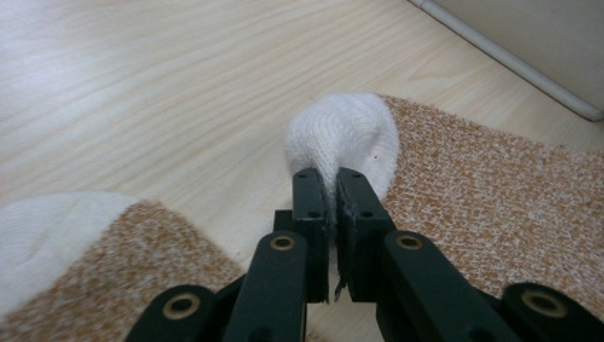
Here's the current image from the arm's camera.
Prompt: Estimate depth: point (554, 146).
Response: about 225 millimetres

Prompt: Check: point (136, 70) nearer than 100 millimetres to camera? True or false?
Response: false

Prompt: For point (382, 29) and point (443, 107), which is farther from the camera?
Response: point (382, 29)

